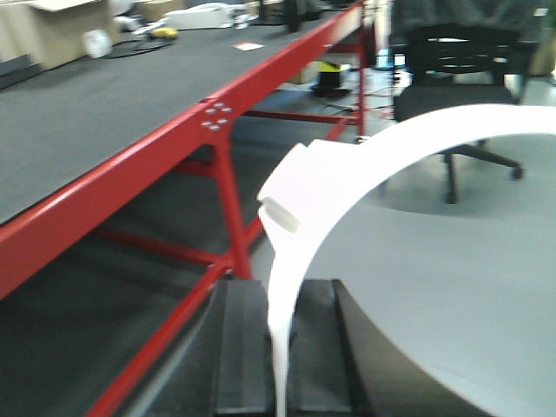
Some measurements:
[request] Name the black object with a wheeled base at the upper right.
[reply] An office chair
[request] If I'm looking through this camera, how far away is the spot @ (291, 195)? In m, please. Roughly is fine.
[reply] 0.2 meters
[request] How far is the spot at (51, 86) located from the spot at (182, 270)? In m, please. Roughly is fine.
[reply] 0.8 meters
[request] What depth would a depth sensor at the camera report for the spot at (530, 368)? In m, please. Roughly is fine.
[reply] 1.2 meters
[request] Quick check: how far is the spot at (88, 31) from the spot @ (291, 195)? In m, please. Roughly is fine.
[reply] 1.9 meters
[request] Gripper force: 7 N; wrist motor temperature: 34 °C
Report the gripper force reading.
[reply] The gripper force is 7 N.
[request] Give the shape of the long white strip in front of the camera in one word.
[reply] Curved
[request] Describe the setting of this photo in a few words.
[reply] A workshop or lab with a workbench
